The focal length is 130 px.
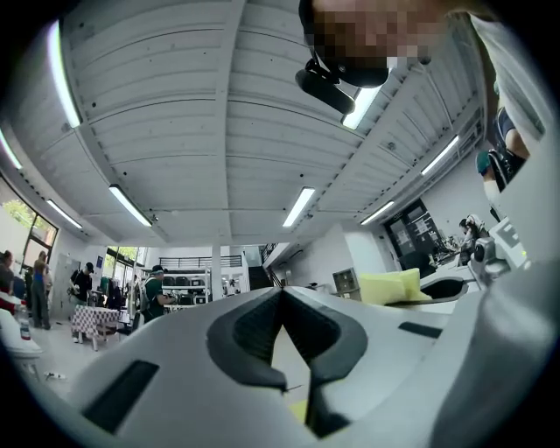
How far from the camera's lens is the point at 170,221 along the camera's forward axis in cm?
256.3

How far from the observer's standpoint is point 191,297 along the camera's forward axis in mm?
2411

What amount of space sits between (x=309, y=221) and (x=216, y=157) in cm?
268.5

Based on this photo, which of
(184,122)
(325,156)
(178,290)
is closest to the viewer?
(184,122)

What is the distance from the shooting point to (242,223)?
3270 mm

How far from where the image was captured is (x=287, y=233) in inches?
169.46

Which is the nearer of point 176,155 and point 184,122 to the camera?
point 184,122

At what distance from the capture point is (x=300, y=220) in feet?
12.079

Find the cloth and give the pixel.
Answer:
(387, 286)

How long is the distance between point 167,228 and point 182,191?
162.1 centimetres

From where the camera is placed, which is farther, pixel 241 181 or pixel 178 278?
pixel 178 278

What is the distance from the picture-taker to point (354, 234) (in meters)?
3.958

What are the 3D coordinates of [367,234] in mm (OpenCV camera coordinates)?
(3089, 411, 4130)

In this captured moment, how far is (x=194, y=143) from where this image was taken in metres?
1.333

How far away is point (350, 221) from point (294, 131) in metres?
3.658

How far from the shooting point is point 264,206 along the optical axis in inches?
110.30

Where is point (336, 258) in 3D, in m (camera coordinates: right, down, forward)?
(1.844, 1.155, 4.039)

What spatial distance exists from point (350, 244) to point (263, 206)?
281.1cm
